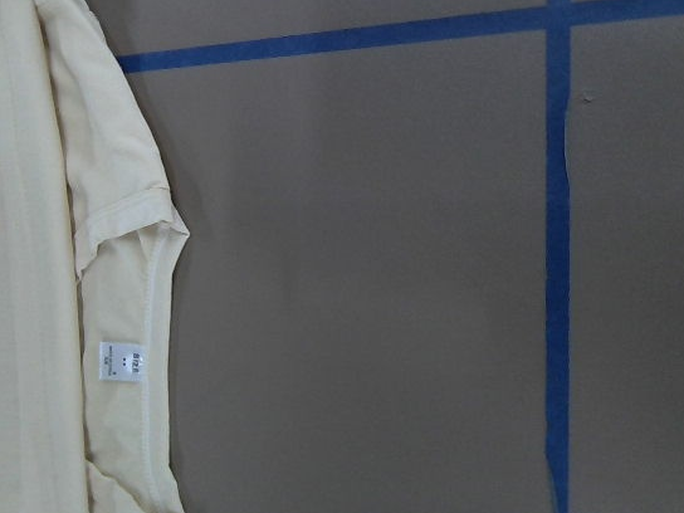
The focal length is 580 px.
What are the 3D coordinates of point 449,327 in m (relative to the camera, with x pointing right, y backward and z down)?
(0.050, -0.269, 0.033)

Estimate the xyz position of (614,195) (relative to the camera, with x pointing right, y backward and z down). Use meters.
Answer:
(0.116, -0.247, -0.026)

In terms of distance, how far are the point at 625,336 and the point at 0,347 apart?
1.101ft

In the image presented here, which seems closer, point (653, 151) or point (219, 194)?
point (653, 151)

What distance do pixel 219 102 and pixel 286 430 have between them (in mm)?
172

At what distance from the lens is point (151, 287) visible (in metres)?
0.314

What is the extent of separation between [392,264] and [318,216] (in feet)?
0.144

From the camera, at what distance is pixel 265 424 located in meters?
0.299

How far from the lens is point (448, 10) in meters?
0.264

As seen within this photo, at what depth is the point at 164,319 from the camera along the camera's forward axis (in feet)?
1.028

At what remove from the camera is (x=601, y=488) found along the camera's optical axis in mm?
253

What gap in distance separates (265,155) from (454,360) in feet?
0.447

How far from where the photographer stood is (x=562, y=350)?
255 millimetres

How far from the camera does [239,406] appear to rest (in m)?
0.303

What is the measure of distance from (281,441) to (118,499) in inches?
3.86

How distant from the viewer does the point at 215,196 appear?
0.303 m

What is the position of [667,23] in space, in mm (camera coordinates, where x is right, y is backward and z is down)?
(135, -238, -97)

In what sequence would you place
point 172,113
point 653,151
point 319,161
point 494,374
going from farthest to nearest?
point 172,113, point 319,161, point 494,374, point 653,151

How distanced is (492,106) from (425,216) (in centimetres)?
5.8

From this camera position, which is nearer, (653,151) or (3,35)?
(653,151)

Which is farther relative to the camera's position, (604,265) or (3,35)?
(3,35)

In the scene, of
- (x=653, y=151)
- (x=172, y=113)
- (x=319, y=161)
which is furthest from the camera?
(x=172, y=113)

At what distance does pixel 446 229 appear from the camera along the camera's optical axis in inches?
10.55
